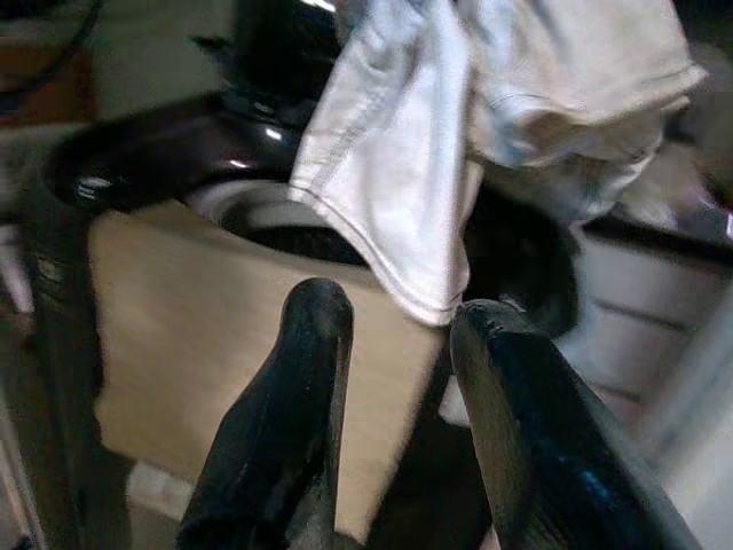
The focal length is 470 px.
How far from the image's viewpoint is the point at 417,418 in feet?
1.355

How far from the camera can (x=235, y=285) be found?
42.3 cm

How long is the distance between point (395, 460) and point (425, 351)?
12.8 centimetres

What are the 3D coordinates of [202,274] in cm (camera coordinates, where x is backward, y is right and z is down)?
(-43.0, -15.0, 0.5)

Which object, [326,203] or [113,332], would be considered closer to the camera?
[326,203]

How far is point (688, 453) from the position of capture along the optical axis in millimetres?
327

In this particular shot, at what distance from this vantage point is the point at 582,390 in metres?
0.070

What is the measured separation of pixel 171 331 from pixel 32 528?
1.663 ft

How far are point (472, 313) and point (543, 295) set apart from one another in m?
0.332

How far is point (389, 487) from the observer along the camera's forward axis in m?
0.456

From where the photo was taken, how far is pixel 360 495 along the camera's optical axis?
1.530 ft

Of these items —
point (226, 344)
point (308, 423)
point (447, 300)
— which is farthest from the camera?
point (226, 344)

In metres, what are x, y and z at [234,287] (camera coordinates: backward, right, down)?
(-0.424, -0.119, 0.017)

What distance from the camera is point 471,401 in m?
0.087

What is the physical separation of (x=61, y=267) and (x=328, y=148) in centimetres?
32.8

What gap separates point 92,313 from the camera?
0.482m

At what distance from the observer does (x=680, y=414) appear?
338 millimetres

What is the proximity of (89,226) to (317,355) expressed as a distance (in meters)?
0.456

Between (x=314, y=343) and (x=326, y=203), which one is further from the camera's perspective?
(x=326, y=203)

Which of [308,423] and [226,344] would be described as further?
[226,344]

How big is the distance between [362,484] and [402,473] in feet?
0.146

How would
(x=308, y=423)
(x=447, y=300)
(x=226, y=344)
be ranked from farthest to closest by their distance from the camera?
(x=226, y=344), (x=447, y=300), (x=308, y=423)

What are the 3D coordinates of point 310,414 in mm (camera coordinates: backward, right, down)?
(-61, -7, 19)
